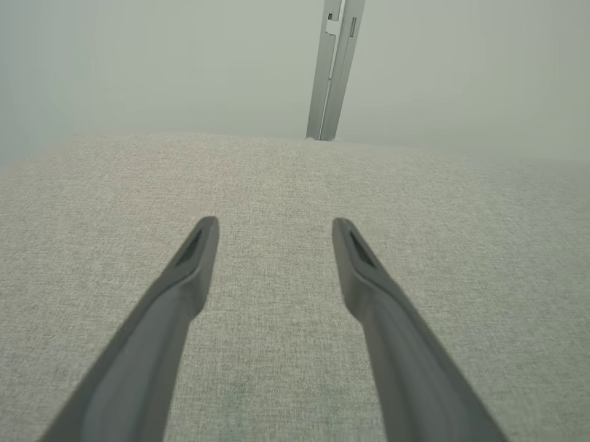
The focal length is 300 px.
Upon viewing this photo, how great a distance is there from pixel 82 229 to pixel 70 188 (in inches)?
2.95

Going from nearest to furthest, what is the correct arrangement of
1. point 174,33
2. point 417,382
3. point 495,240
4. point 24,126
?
point 417,382 → point 495,240 → point 174,33 → point 24,126

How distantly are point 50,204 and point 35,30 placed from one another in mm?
581

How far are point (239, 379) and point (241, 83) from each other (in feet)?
2.074

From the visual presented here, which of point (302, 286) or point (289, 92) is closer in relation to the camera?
point (302, 286)

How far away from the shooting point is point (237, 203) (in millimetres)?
274

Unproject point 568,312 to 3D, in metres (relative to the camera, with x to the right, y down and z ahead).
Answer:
(0.194, 0.065, 0.224)

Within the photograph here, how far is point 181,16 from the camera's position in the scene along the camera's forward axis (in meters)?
0.558

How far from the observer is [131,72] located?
2.019 feet

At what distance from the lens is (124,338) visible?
0.062 metres

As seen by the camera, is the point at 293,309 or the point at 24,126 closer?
the point at 293,309

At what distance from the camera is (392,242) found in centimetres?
25.6

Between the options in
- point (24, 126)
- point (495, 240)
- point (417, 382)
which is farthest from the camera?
point (24, 126)

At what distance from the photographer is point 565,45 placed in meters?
0.645

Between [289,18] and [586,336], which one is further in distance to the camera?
[289,18]

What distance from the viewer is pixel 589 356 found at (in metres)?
0.200

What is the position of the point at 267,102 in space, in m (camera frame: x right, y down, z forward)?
(-0.062, -0.276, 0.679)

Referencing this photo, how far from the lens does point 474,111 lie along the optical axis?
2.372 feet

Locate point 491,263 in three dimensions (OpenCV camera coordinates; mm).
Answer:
(157, 33, 252)

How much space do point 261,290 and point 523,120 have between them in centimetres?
83.7

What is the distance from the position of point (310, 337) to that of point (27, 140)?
0.903m

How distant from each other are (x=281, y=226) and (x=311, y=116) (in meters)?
0.523

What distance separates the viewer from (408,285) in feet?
0.735
